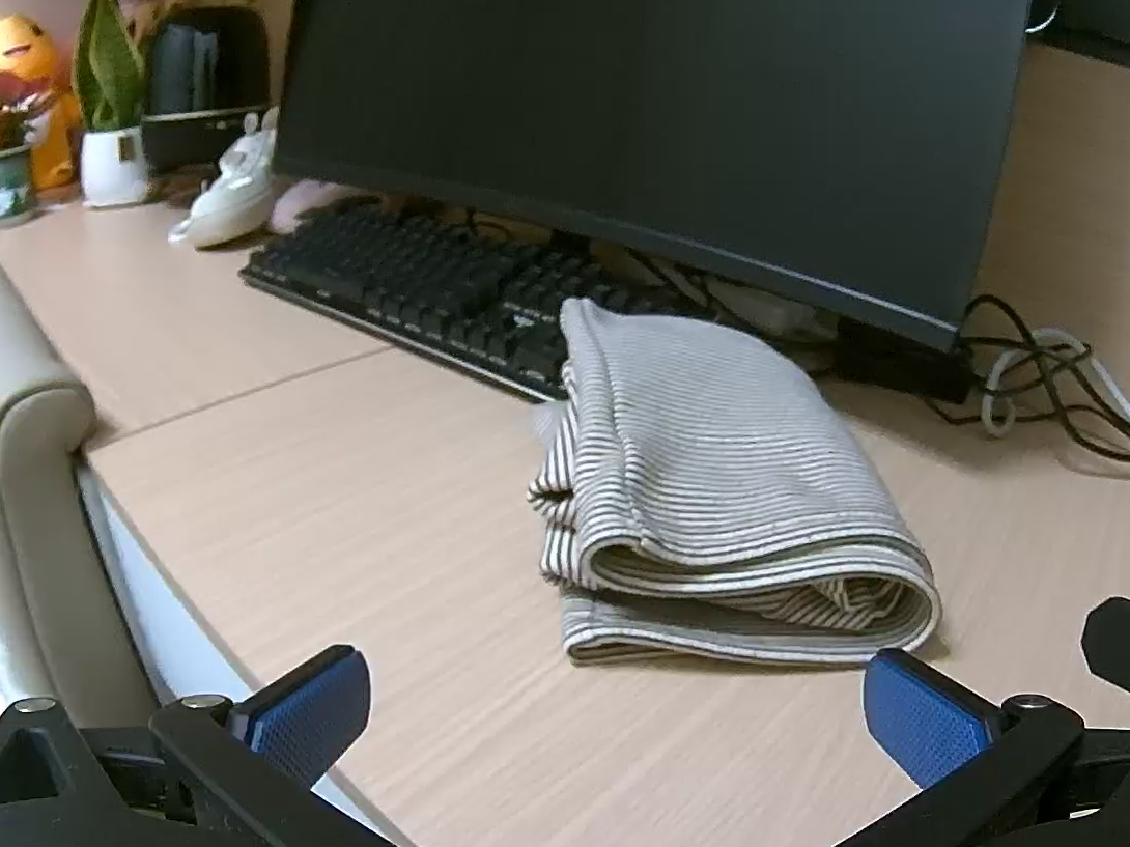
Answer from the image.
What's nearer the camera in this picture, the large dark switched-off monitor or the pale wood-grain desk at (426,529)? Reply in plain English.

The pale wood-grain desk sits closer.

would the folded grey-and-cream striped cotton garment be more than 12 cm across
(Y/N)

Y.

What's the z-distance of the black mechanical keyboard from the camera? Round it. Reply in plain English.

Depth: 58 cm.

